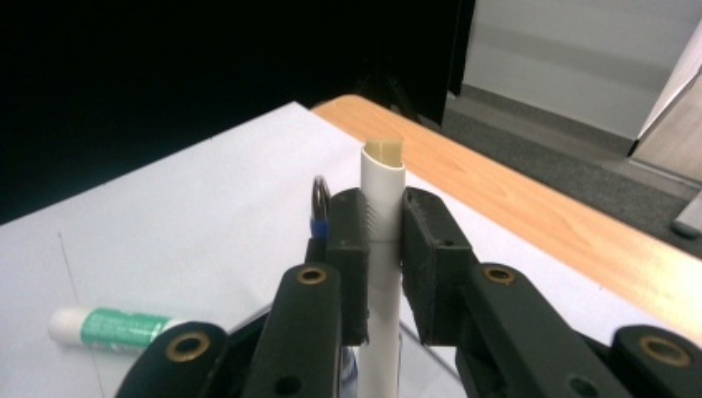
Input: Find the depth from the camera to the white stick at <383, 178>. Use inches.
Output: 3.5in.
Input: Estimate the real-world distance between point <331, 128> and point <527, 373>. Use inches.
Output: 16.1in.
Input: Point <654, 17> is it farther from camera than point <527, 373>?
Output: Yes.
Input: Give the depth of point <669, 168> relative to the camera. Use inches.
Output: 51.8in.
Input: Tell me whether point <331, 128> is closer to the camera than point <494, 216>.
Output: No.
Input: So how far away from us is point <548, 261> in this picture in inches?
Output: 10.9in.
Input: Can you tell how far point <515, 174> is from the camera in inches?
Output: 15.1in.
